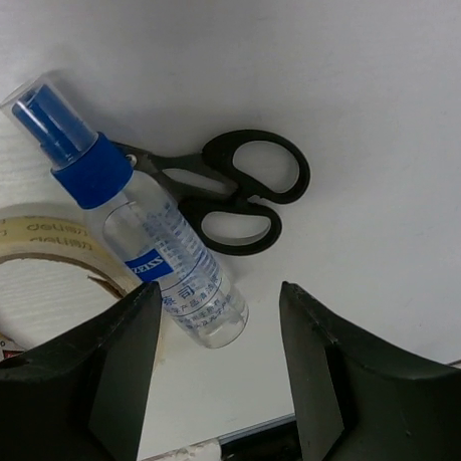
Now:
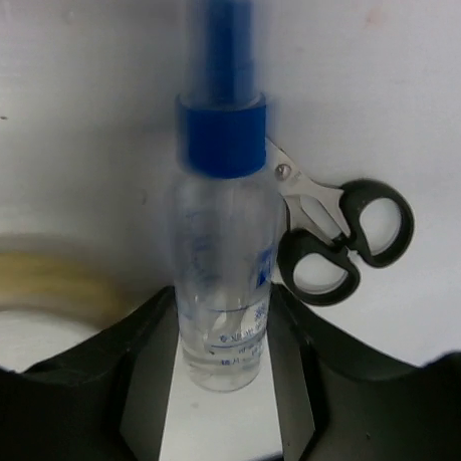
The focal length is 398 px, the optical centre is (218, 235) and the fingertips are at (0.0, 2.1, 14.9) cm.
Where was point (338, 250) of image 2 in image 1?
[234, 201]
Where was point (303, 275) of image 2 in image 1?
[224, 233]
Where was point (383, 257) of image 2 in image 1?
[294, 191]
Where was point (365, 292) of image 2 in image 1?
[291, 228]
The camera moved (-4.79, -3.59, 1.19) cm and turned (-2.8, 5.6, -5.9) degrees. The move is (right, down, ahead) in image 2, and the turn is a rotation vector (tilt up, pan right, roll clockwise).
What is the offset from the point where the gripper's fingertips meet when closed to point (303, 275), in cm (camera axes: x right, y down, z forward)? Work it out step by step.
Match in image 1: (224, 233)
Lens distortion: small
Corrected for the turn = (224, 233) rotated by (2.8, -5.6, 5.9) degrees = (186, 212)
Disparity in x = 186 − 303 = -117 px
Pixels from centre = 186 − 218 = -32 px
Depth = (focal length × move right − pixels from centre × move ahead) ÷ disparity = (398 × (-4.79) − (-32) × 1.19) ÷ (-117) = (-1906.42 − (-38.08)) ÷ (-117) = -1868.34 ÷ (-117) = 16.0 cm
Right of the camera = (x − centre x) × depth ÷ focal length = (303 − 218) × 16.0 ÷ 398 = 3.4 cm
Down from the camera = (y − centre y) × depth ÷ focal length = (275 − 235) × 16.0 ÷ 398 = 1.6 cm
From the fingertips = (right, down, depth) − fingertips = (3.4, 1.6, 16.0) − (0.0, 2.1, 14.9) = (3.4, -0.5, 1.1) cm
Between the fingers? maybe
